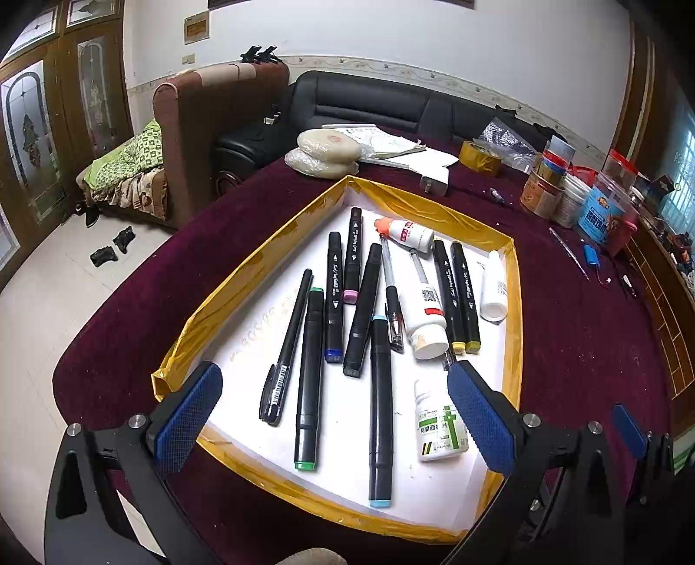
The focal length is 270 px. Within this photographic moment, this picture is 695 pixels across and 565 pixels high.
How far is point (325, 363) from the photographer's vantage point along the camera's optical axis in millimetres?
193

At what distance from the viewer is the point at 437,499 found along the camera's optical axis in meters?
0.127

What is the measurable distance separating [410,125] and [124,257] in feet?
5.889

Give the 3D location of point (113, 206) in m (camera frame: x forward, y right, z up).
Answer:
(1.437, -1.650, 0.605)

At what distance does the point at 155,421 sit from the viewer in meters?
0.062

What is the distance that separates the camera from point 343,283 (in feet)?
0.780

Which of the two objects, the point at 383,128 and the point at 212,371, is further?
the point at 383,128

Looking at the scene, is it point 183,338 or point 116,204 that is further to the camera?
point 116,204

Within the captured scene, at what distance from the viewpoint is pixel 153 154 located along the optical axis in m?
1.177

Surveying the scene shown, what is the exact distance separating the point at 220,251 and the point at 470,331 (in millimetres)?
254

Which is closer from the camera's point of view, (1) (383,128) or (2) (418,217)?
(2) (418,217)

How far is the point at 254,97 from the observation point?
1.211 m

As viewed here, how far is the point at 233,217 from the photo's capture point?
30.7 centimetres

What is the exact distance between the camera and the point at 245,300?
22.0 cm

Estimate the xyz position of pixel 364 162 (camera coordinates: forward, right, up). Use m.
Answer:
(0.452, 0.056, 0.227)

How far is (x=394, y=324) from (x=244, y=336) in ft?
0.396

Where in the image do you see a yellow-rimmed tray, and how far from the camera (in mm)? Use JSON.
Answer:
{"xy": [243, 278], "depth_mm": 205}

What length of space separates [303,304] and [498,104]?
70.37 inches
